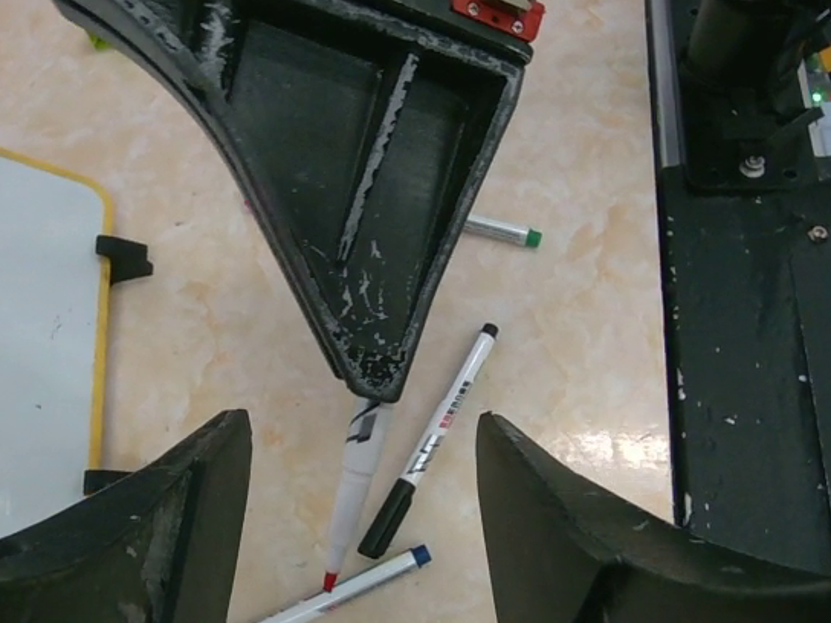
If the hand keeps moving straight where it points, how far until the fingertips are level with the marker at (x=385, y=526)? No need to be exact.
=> 0.06 m or so.
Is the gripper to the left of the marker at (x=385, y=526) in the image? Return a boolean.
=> true
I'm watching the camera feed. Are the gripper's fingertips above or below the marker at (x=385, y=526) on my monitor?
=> In the shot, the gripper's fingertips are above the marker at (x=385, y=526).
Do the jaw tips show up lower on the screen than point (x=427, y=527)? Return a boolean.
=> False.
